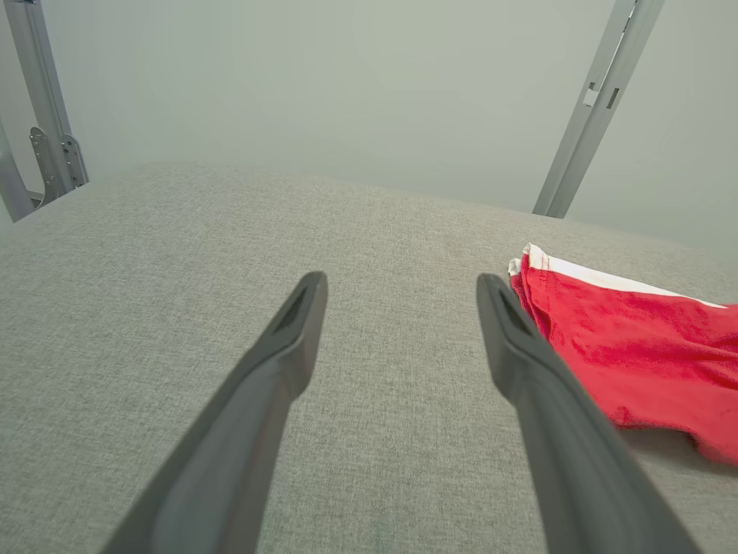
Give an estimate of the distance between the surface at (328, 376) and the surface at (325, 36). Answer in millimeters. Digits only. 616
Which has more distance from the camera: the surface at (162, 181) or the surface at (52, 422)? surface at (162, 181)
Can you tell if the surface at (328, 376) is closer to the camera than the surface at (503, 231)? yes
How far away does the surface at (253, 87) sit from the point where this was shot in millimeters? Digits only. 678
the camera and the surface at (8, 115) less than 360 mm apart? no
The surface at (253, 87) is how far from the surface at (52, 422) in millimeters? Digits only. 652
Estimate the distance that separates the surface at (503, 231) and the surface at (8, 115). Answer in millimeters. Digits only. 894
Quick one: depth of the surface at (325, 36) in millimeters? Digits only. 618
